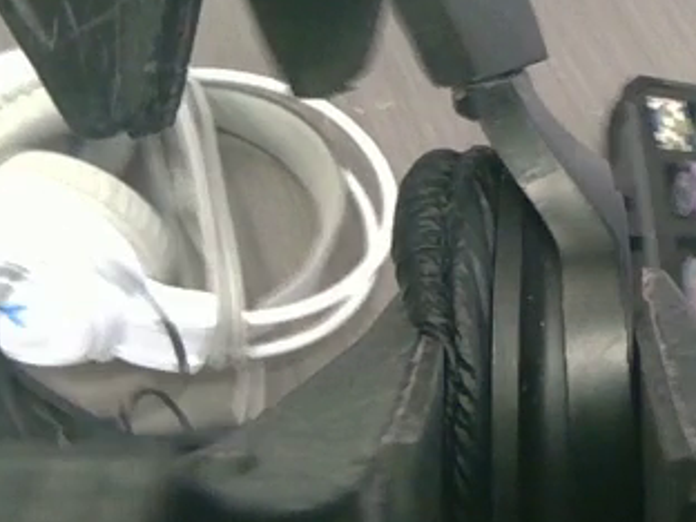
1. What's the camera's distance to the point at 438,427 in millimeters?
101 mm.
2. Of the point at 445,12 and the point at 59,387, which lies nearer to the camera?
The point at 445,12.
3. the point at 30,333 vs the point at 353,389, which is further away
The point at 30,333.
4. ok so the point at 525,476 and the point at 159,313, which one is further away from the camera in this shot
The point at 159,313.
